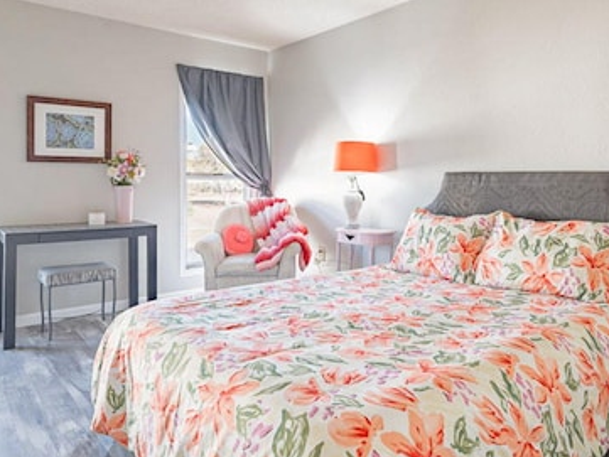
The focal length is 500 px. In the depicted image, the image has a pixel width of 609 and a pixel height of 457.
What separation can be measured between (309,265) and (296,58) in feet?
6.80

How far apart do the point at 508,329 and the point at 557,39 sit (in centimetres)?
193

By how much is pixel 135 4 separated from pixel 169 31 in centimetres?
74

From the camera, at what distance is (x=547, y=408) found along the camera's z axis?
1651 millimetres

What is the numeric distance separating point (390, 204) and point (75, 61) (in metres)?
2.90

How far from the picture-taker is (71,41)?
13.8 ft

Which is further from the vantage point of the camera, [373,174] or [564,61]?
[373,174]

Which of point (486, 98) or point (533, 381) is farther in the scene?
point (486, 98)

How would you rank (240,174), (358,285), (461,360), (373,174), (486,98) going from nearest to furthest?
(461,360)
(358,285)
(486,98)
(373,174)
(240,174)

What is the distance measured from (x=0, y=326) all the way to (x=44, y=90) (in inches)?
74.1

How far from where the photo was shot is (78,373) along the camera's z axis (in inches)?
129

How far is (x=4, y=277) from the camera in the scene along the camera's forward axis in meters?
3.71

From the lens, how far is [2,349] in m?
3.71

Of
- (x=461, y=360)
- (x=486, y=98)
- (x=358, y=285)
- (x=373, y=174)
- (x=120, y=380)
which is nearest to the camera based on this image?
(x=461, y=360)

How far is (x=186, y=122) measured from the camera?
16.1 feet

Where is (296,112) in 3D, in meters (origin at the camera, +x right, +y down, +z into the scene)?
(-0.08, -1.18, 5.00)

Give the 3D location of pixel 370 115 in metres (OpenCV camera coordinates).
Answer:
(0.57, -0.97, 4.17)

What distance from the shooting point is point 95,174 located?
4484mm

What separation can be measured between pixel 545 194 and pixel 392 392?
2045 millimetres

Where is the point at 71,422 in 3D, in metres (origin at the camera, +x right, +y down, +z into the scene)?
(-1.13, 0.94, 2.66)

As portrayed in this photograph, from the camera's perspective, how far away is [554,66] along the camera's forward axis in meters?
2.88

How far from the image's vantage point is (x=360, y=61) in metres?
4.21

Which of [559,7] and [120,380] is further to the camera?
[559,7]
